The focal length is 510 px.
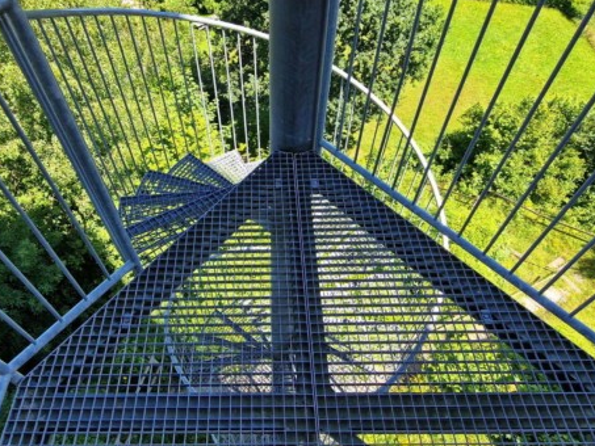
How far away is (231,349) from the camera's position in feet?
6.23

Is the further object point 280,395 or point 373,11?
point 373,11

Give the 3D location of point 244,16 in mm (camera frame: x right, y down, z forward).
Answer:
(-1315, -5128, 12089)

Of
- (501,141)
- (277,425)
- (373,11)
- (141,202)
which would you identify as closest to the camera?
(277,425)

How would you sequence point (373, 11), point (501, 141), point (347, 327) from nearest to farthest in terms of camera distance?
point (347, 327)
point (373, 11)
point (501, 141)

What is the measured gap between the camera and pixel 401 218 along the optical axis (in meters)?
2.26

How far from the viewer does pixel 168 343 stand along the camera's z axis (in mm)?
1822

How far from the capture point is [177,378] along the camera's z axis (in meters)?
1.76

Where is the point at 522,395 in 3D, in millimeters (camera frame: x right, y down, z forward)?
(718, 551, 1767)

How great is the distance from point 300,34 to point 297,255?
2.97 feet

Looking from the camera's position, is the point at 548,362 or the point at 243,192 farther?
the point at 243,192

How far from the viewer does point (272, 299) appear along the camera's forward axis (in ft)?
6.59

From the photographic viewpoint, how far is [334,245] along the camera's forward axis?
2140mm

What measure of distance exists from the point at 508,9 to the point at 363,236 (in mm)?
28861

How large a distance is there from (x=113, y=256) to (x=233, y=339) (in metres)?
5.83

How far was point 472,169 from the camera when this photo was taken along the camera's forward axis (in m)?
16.1

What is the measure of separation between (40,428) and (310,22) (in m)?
1.74

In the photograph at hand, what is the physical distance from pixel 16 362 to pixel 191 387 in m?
0.61

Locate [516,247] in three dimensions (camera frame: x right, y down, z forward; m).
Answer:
(5.50, 0.56, 13.49)

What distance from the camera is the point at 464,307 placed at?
1993 mm

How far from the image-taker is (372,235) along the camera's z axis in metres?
2.21

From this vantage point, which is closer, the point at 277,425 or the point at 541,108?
the point at 277,425

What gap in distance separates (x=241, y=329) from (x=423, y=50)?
13.3 metres
